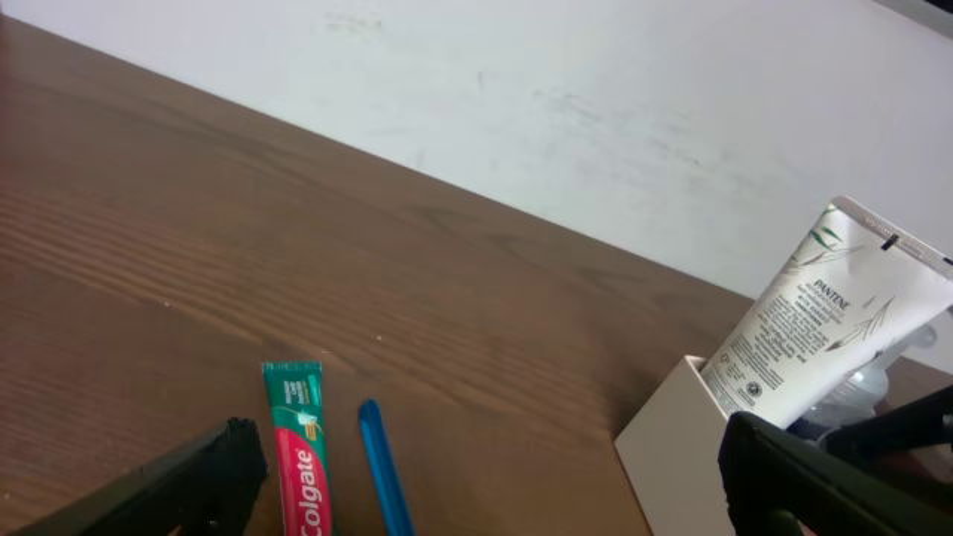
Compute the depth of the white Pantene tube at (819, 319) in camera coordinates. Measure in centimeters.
About 25.7 cm from the camera.
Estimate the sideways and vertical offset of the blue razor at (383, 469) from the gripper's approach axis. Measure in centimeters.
Aligning the claw with the blue razor at (383, 469) in gripper coordinates takes 5.3 cm to the left and 14.2 cm down.
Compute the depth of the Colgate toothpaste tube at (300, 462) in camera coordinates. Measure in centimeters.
About 23.8 cm from the camera.
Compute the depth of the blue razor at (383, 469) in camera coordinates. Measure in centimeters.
About 26.4 cm from the camera.
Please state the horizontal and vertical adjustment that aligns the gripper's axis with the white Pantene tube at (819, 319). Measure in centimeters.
Shift 18.3 cm to the right and 6.5 cm down.
